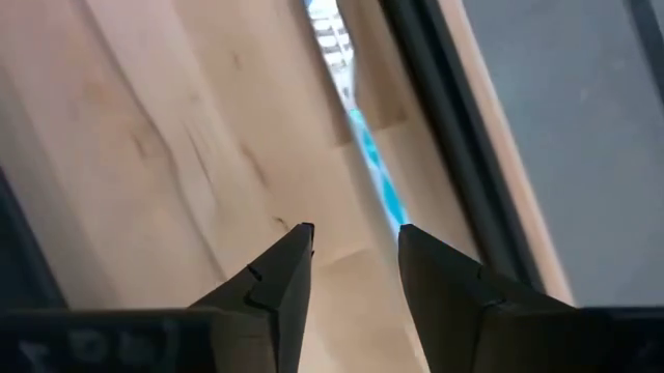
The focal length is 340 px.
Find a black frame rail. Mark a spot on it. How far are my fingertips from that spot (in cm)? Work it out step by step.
Where the fingertips would meet: pixel (363, 242), depth: about 10.9 cm
Black frame rail: pixel (455, 155), depth: about 16.9 cm
Forward = object depth - fingertip depth = 16.9 - 10.9 = 6.0 cm
Right of the fingertips: about 5.3 cm
Down from the fingertips: about -3.3 cm
Straight-line distance = sqrt(forward^2 + right^2 + down^2) = sqrt(6.0^2 + 5.3^2 + (-3.3)^2) = 8.7 cm
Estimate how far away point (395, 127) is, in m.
0.179
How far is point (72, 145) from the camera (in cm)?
17.2
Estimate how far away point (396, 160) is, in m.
0.181
